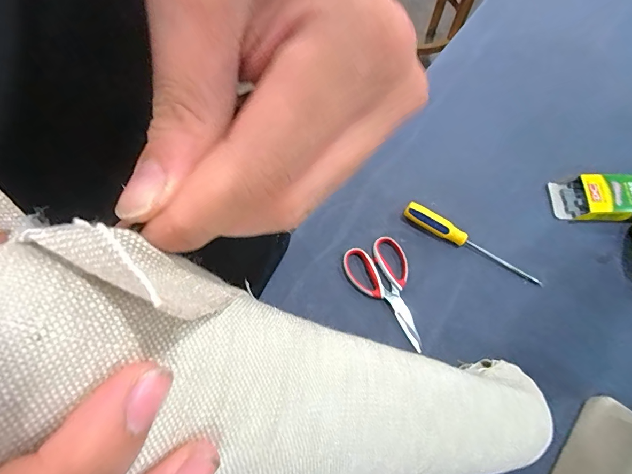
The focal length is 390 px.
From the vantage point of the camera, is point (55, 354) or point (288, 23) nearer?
point (55, 354)

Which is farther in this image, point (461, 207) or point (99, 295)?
point (461, 207)

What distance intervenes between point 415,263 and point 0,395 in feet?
2.150

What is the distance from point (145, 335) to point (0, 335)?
0.029 metres

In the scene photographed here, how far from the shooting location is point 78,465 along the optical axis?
77 millimetres

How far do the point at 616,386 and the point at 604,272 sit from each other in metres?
0.187

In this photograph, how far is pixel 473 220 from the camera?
2.353 ft

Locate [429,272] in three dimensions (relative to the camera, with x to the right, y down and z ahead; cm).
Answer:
(19.4, 6.1, 68.0)

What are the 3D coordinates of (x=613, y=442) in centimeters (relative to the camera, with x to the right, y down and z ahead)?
(37.5, 25.9, 50.6)

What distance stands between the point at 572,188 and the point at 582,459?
0.447 meters

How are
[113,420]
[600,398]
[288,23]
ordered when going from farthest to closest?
1. [600,398]
2. [288,23]
3. [113,420]

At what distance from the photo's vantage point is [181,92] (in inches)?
4.33

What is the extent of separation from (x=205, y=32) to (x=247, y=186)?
0.047 m

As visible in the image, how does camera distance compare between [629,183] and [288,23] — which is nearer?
[288,23]

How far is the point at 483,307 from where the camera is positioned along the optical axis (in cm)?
65.0

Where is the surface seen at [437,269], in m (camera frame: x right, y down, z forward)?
(0.207, 0.054, 0.678)

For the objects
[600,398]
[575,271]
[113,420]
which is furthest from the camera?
[575,271]

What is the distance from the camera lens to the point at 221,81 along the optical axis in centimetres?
11.4

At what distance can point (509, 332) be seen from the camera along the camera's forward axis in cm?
63.3

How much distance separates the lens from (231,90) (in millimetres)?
116

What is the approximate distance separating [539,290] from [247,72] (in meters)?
0.682

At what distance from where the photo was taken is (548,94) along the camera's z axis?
35.99 inches

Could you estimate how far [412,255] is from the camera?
27.24 inches
